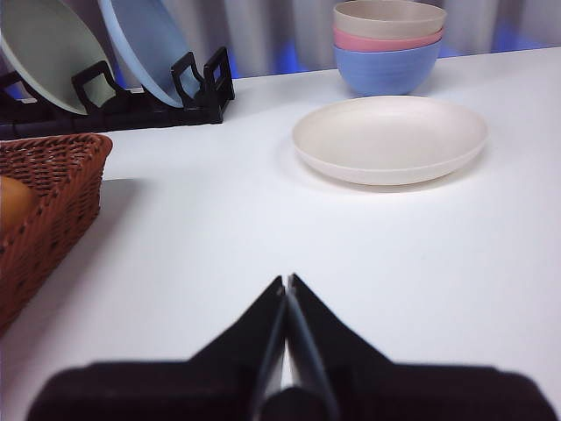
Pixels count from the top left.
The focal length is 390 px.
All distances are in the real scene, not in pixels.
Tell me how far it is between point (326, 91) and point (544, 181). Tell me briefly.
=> Roughly 36 centimeters.
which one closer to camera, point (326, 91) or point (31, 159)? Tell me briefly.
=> point (31, 159)
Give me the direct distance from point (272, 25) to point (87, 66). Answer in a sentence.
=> I'd say 32 centimeters.
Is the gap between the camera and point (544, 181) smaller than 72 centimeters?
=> yes
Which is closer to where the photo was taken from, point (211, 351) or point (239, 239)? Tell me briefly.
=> Point (211, 351).
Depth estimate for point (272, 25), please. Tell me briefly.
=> About 72 centimeters from the camera.
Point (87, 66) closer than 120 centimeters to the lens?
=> yes
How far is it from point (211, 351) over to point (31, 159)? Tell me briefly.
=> About 39 centimeters apart.
